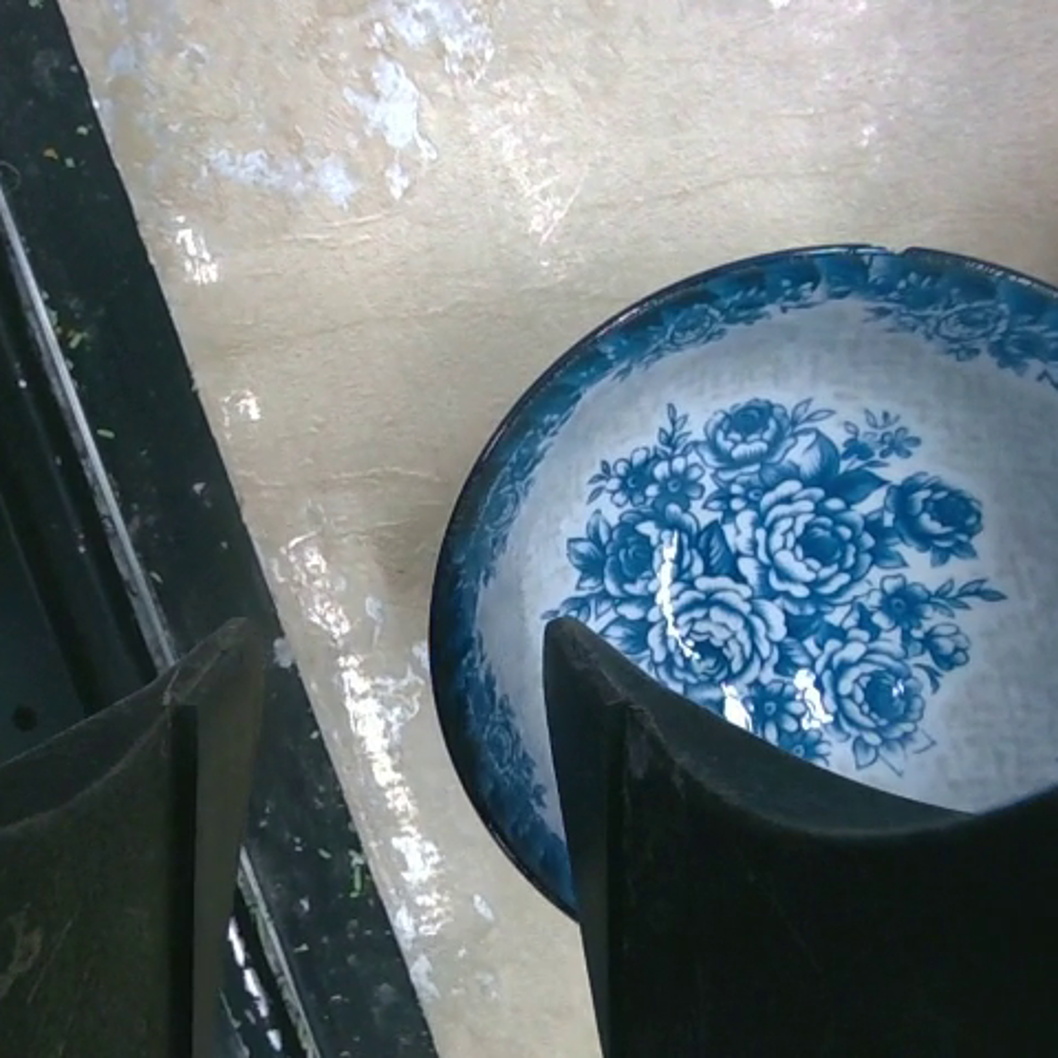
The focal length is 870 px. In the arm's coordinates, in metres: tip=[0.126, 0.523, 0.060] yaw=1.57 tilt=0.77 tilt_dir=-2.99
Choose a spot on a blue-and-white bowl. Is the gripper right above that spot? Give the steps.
Blue-and-white bowl: at (805, 479)
Where the gripper would land: (432, 583)
Gap right in the picture ~ 0.075 m
Gap up in the picture ~ 0.025 m
Picture right, in the arm's axes = (cos(yaw), sin(yaw)) = (cos(1.57), sin(1.57)) = (0.001, 1.000)
Picture up, in the arm's axes = (-sin(yaw), cos(yaw)) = (-1.000, 0.001)
Move = gap right * picture right + gap up * picture up = 0.075 * (0.001, 1.000) + 0.025 * (-1.000, 0.001) = (-0.025, 0.075) m
Target = tip + move = (0.126, 0.523) + (-0.025, 0.075) = (0.101, 0.598) m
Length of the move = sqrt((-0.025)**2 + 0.075**2) = 0.079 m
Lined up (within 0.02 m)? 0.079 >= 0.02, so no
